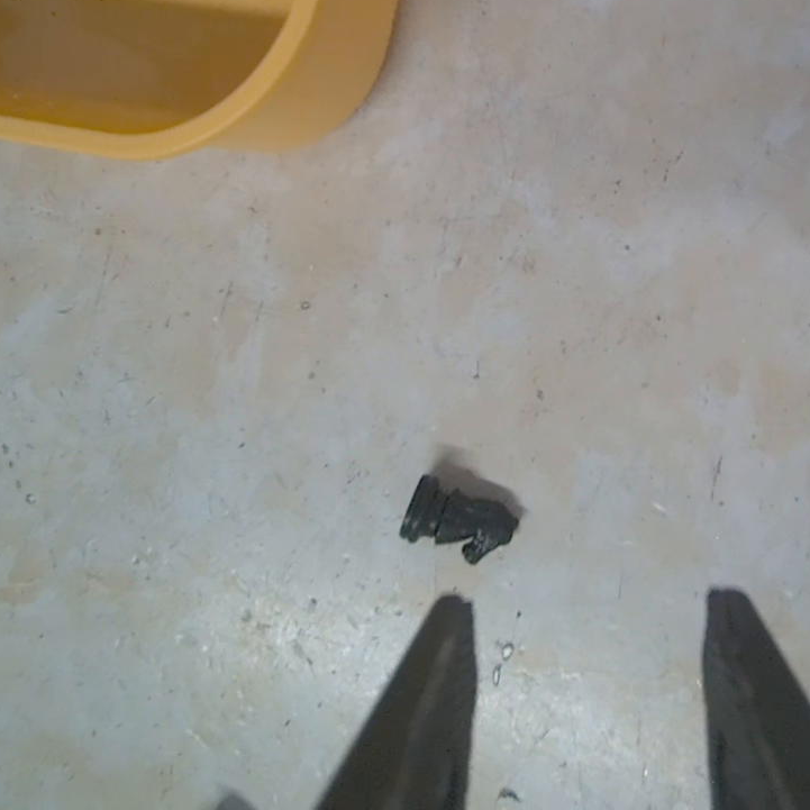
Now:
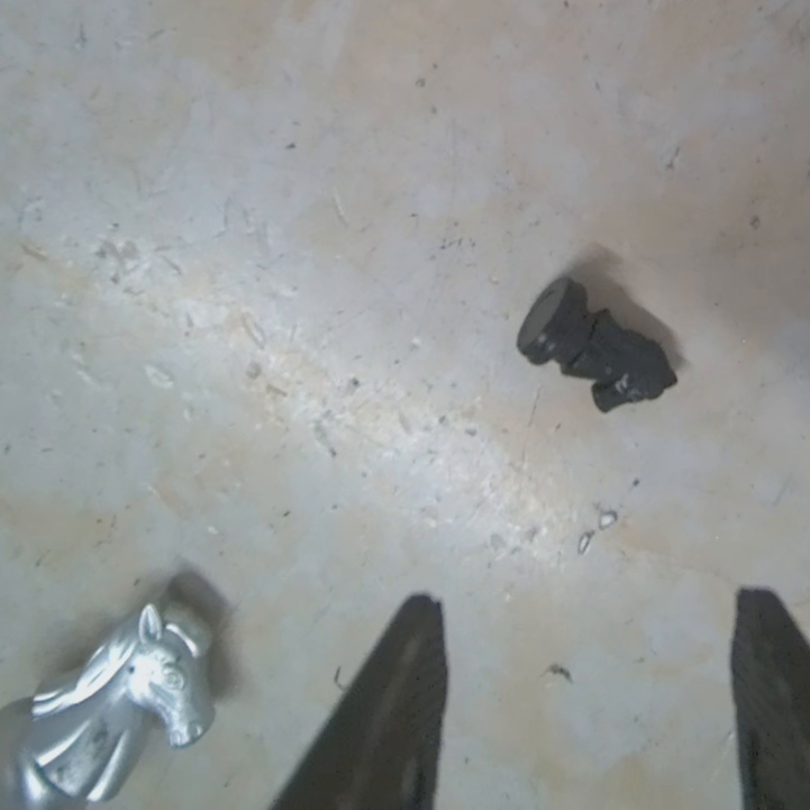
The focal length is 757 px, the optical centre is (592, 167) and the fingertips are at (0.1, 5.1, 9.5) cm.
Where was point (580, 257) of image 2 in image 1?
[437, 458]
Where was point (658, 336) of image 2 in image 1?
[500, 497]
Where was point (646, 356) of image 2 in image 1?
[489, 513]
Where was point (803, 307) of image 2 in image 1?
[590, 442]
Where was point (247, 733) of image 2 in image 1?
out of view
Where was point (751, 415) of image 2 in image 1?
[580, 534]
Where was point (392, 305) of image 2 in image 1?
[326, 534]
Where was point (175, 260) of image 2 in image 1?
[184, 550]
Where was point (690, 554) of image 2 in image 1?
[572, 660]
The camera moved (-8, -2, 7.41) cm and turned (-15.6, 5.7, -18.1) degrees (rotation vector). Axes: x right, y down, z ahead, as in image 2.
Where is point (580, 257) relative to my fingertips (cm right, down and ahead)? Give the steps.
Same point in image 1: (437, 458)
Lens distortion: small
With the camera's turn undone = (437, 458) rotated by (15.6, -5.7, 18.1) degrees = (318, 176)
Shift in x = 318 − 580 = -262 px
Pixels from centre = 318 − 592 = -274 px
Depth = (focal length × move right − pixels from centre × move ahead) / shift = (757 × (-8) − (-274) × 7.41) / (-262) = (-6056 − (-2030.34)) / (-262) = -4025.66 / (-262) = 15.4 cm
Right of the camera = (x − centre x) × depth / focal length = (580 − 592) × 15.4 / 757 = -0.2 cm
Down from the camera = (y − centre y) × depth / focal length = (257 − 167) × 15.4 / 757 = 1.8 cm
From the fingertips = (right, down, depth) − fingertips = (-0.2, 1.8, 15.4) − (0.1, 5.1, 9.5) = (-0.3, -3.3, 5.9) cm
Between the fingers? no
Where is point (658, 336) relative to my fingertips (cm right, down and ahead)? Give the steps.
Same point in image 1: (500, 497)
Lens distortion: small
With the camera's turn undone = (500, 497) rotated by (15.6, -5.7, 18.1) degrees = (370, 227)
Shift in x = 370 − 658 = -288 px
Pixels from centre = 370 − 592 = -222 px
Depth = (focal length × move right − pixels from centre × move ahead) / shift = (757 × (-8) − (-222) × 7.41) / (-288) = (-6056 − (-1645.02)) / (-288) = -4410.98 / (-288) = 15.3 cm
Right of the camera ≈ 1.3 cm
Down from the camera ≈ 3.2 cm
From the fingertips = (right, down, depth) − fingertips = (1.3, 3.2, 15.3) − (0.1, 5.1, 9.5) = (1.2, -1.9, 5.8) cm
Between the fingers? no
